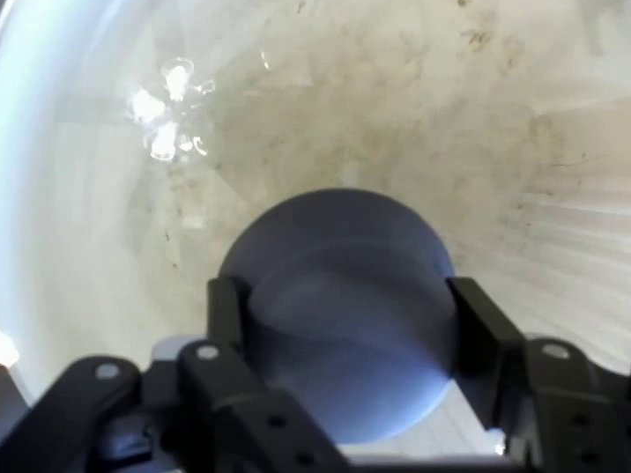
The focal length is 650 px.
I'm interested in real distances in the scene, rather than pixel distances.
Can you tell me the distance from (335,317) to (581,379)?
0.172 ft

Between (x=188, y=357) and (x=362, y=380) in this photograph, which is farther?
(x=362, y=380)

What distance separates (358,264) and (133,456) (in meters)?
0.072

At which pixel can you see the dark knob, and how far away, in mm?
[351, 380], 152 mm

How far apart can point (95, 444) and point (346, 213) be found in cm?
9.5

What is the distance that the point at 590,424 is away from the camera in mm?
101

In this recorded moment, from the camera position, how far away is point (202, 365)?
118mm

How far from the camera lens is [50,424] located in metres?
0.096

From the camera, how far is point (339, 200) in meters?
0.177

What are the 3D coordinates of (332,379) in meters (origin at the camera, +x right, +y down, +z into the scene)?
(0.004, 0.033, 0.152)

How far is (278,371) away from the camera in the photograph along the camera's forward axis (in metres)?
0.152

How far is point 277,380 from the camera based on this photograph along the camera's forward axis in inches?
5.99

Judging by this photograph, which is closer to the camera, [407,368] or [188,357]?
[188,357]

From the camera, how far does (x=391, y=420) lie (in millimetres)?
155

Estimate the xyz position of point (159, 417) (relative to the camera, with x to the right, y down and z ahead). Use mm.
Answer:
(-28, 32, 112)

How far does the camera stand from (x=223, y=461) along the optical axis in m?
0.099

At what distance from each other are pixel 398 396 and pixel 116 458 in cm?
7.0

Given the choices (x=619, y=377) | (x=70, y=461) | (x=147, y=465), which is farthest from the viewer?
(x=619, y=377)
